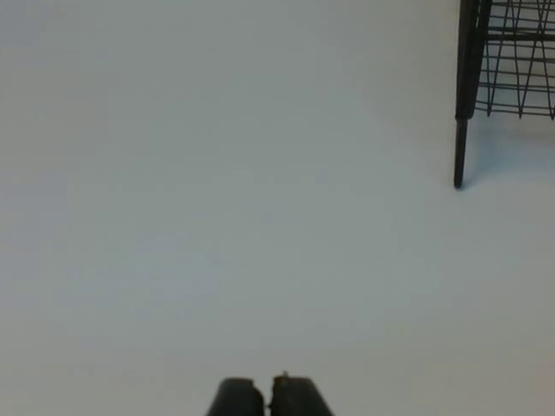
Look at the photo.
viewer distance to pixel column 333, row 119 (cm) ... 42
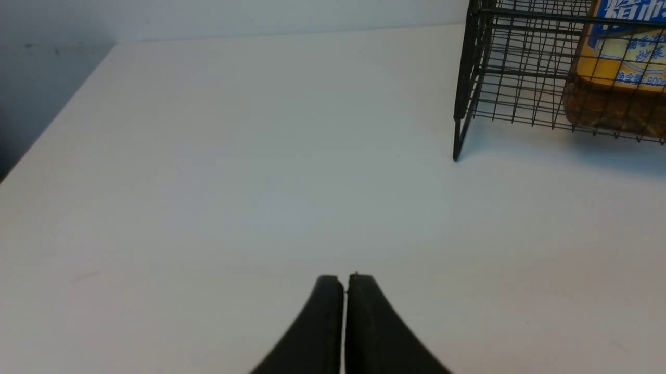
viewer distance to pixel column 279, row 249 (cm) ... 31
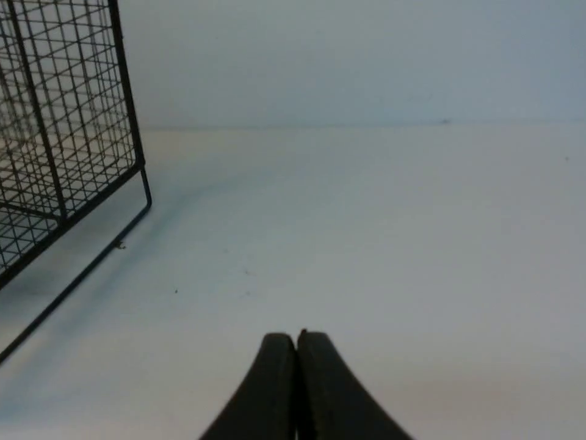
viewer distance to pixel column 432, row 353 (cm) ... 33
